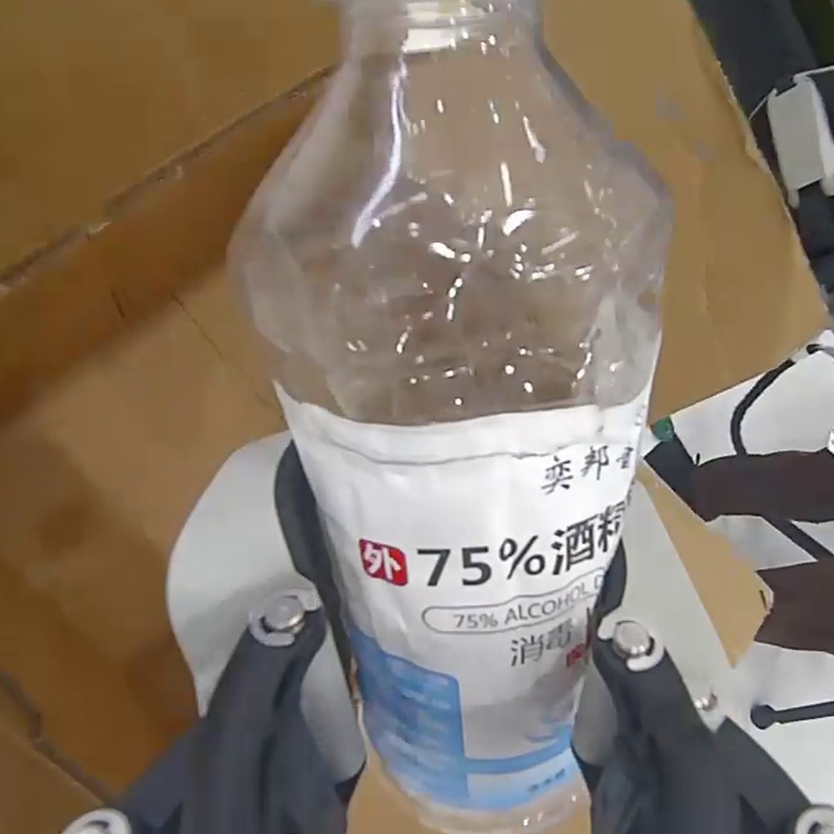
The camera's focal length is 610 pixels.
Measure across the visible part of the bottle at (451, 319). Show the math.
Actual size: about 5.4 cm
Edges: (246, 300), (657, 340)
Size in pixels = sqrt((657 - 246)^2 + (340 - 300)^2) = 413 px
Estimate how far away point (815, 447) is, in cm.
156.5
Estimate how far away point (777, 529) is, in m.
1.339
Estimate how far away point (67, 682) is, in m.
0.299
